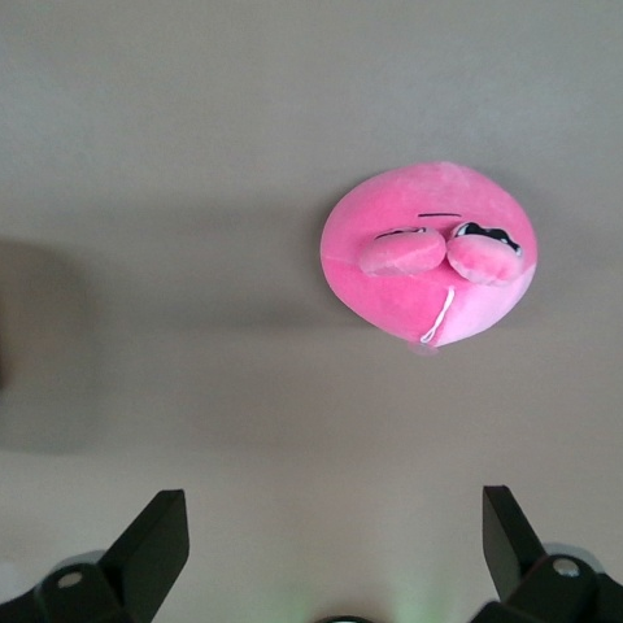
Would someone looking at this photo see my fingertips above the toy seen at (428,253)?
No.
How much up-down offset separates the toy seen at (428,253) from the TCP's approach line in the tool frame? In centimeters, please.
Up 7.9 cm.
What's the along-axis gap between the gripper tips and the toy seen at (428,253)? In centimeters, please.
17.9 cm.
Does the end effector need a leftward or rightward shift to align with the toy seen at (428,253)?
Right.
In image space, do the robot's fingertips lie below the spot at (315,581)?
No.
